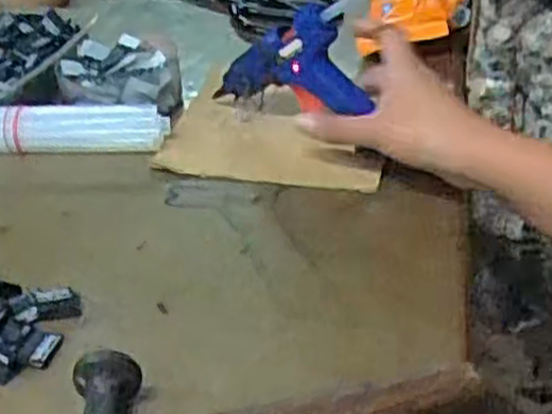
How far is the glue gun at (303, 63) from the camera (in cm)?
58.2
